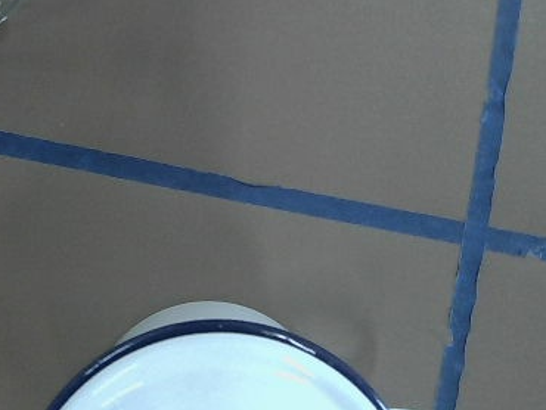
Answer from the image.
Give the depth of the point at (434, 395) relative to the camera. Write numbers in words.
Twelve inches
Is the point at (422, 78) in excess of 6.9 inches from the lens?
Yes
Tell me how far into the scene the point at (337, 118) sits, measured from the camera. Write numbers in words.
Eleven inches
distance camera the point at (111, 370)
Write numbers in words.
Seven inches
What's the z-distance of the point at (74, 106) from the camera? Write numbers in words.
Eleven inches
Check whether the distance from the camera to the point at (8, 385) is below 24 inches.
Yes
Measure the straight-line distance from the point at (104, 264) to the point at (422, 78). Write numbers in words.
Six inches
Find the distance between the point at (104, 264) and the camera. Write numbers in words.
Eleven inches
